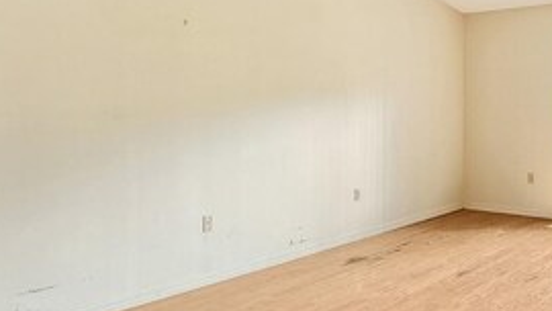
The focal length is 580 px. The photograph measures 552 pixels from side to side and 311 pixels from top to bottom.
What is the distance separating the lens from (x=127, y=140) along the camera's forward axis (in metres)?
3.96

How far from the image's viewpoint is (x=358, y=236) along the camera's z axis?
5500 mm

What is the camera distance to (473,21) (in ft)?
21.5

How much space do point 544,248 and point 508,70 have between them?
7.68ft

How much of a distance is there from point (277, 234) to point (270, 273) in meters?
0.35

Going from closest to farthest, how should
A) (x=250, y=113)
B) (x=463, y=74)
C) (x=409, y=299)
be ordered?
(x=409, y=299) → (x=250, y=113) → (x=463, y=74)

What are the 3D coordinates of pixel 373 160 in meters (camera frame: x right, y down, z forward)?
(0.95, 0.05, 5.62)

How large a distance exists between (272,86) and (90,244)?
1.70 meters

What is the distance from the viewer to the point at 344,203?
5362mm

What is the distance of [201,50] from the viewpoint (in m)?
4.25

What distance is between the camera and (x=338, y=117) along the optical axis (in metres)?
5.25

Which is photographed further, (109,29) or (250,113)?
(250,113)

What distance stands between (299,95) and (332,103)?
0.41 meters

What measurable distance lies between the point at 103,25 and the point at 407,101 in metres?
3.22

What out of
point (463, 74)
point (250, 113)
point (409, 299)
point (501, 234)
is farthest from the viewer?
point (463, 74)

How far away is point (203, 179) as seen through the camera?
4.34 meters

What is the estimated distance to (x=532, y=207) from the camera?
6179 mm

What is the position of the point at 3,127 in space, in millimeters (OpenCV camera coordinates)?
(-1382, -167, 3493)

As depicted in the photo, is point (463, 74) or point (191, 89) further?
point (463, 74)

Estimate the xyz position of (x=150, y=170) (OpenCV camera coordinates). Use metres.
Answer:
(-0.76, 0.08, 4.08)

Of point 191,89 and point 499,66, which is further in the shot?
point 499,66

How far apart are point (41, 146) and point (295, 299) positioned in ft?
5.71

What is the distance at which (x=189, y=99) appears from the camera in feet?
13.8
